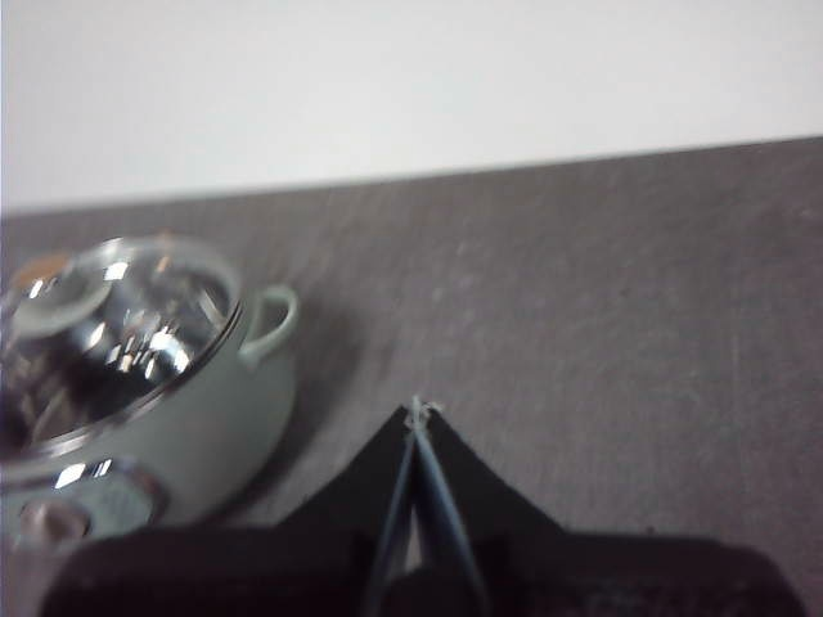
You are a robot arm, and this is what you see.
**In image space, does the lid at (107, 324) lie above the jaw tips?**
Yep.

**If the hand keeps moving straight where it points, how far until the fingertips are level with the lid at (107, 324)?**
About 33.7 cm.

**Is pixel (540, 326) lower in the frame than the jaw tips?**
Nope.

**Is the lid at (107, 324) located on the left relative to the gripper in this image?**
Yep.

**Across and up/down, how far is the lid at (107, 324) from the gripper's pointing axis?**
Left 26.4 cm, then down 11.9 cm.

